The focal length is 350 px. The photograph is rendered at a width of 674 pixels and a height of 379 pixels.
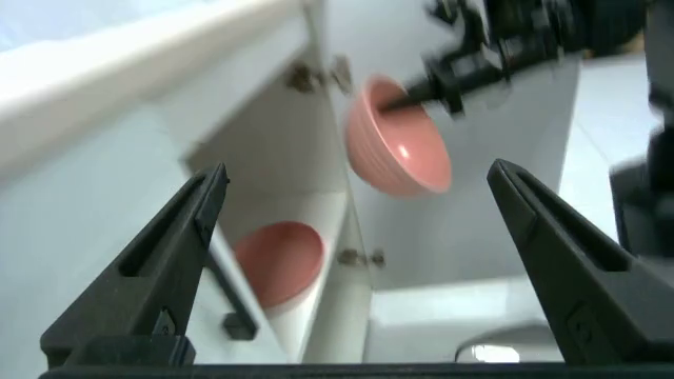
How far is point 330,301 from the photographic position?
0.812 meters

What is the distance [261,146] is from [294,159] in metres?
0.063

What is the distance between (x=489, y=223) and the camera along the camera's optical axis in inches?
26.86

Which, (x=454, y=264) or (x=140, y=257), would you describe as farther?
(x=454, y=264)

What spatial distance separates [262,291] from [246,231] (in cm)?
18.7

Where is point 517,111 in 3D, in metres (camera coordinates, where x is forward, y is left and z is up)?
(0.568, -0.296, 0.142)

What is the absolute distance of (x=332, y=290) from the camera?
2.619ft

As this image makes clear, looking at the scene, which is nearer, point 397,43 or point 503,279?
point 397,43

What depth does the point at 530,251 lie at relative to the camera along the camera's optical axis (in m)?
0.105

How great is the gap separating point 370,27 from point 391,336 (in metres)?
0.687

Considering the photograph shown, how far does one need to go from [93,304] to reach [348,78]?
0.516 meters

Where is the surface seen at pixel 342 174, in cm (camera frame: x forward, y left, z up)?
(63.3, -0.8, 4.2)

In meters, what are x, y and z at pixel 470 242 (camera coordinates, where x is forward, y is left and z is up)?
(0.708, -0.270, -0.093)

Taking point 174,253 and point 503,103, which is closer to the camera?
point 174,253

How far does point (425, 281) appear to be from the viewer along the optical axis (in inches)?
30.12

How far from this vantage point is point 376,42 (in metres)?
0.512

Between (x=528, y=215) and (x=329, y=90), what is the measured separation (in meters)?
0.484

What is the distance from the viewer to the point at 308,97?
56.0 cm

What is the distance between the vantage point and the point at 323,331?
0.753 m

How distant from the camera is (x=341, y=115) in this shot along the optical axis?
1.874 feet

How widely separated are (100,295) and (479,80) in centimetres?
37.0

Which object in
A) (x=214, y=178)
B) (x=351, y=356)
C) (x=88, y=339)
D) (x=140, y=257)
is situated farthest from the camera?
(x=351, y=356)

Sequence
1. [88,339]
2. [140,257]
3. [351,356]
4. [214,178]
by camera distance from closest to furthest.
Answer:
[88,339] < [140,257] < [214,178] < [351,356]
